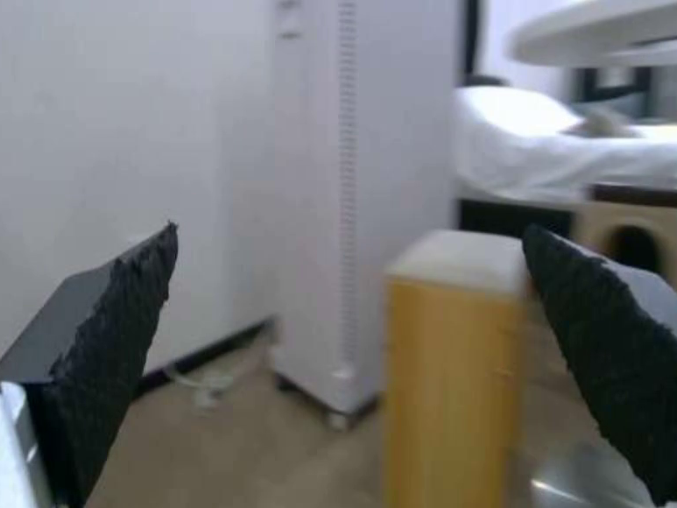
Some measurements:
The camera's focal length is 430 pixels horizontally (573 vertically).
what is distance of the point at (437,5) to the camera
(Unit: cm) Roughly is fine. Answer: The depth is 118 centimeters.
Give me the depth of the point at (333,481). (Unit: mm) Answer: The depth is 1011 millimeters.
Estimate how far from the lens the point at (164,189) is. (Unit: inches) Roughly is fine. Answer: It's about 52 inches away.
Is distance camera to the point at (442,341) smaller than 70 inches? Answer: yes
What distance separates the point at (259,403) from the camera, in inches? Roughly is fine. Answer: Around 51 inches.
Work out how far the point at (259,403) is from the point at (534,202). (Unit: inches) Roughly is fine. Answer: Roughly 55 inches.
